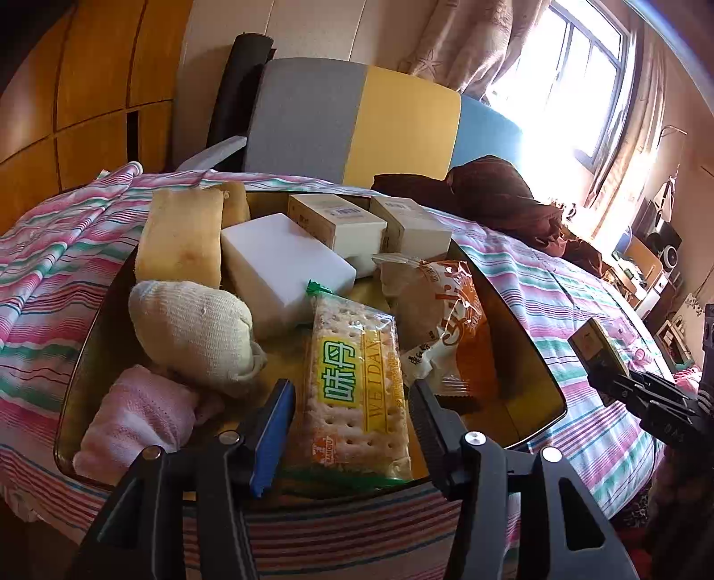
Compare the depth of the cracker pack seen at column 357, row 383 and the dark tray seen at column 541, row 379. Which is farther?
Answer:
dark tray
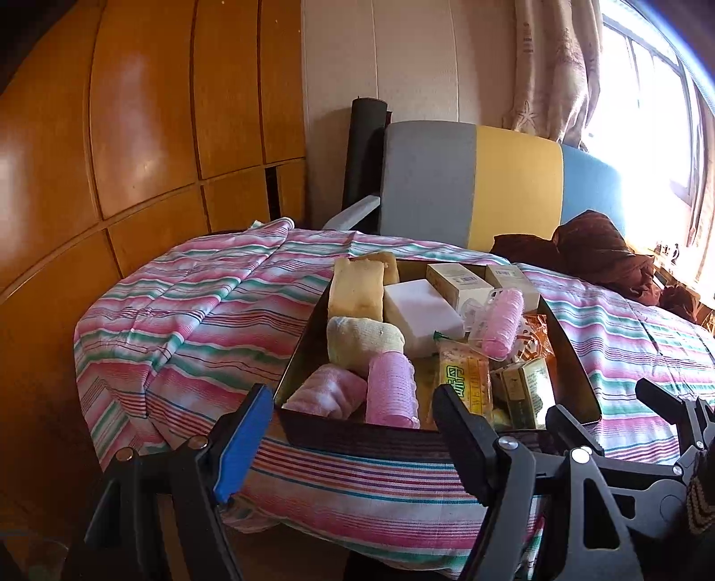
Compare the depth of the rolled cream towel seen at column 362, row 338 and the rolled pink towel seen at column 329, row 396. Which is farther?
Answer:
rolled cream towel
